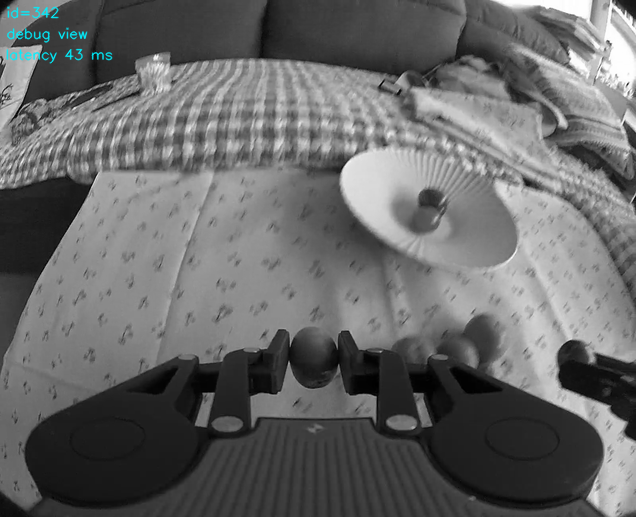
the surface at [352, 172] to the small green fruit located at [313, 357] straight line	0.242 metres
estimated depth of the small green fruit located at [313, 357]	0.127 metres
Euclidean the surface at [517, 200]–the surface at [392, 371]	0.426 metres
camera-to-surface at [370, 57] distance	0.655 metres
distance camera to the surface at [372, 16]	0.588 metres
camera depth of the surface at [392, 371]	0.085 metres
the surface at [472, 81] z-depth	0.527 metres
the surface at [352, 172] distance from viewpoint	0.316 metres
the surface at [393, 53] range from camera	0.640 metres
